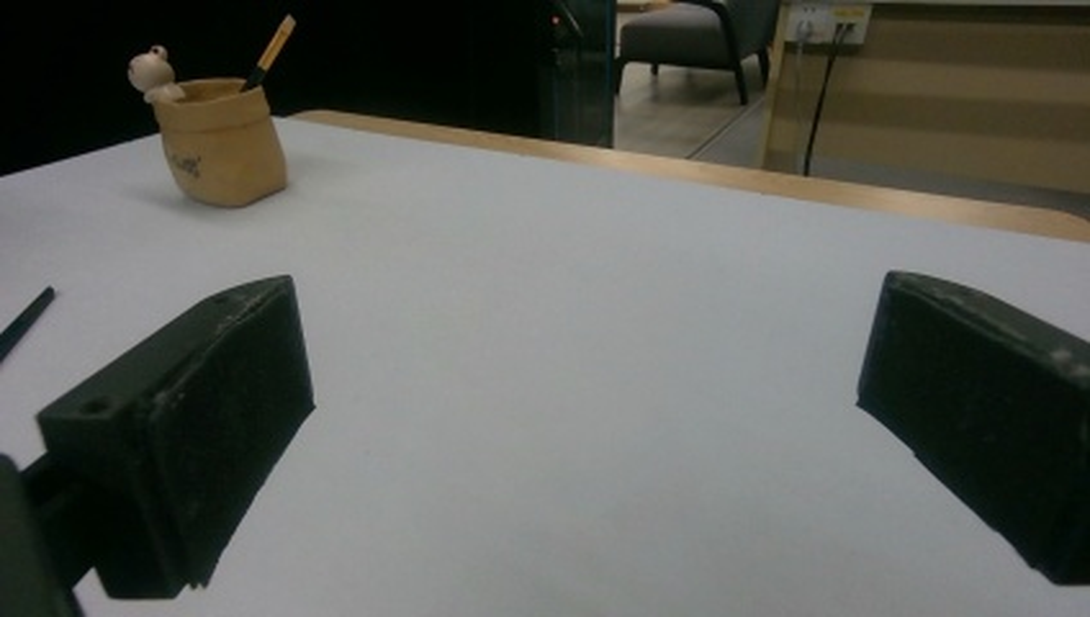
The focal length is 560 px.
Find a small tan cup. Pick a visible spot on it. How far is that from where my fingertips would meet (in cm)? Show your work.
Where the fingertips would meet: pixel (588, 351), depth: about 11.2 cm
Small tan cup: pixel (222, 142), depth: about 38.8 cm
Ahead = object depth - fingertip depth = 38.8 - 11.2 = 27.6 cm
Right of the fingertips: about -23.3 cm
Down from the fingertips: about -12.6 cm
Total distance = sqrt(ahead^2 + right^2 + down^2) = sqrt(27.6^2 + (-23.3)^2 + (-12.6)^2) = 38.3 cm
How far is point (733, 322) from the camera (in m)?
0.266
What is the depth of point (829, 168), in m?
1.471
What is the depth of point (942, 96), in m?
1.248
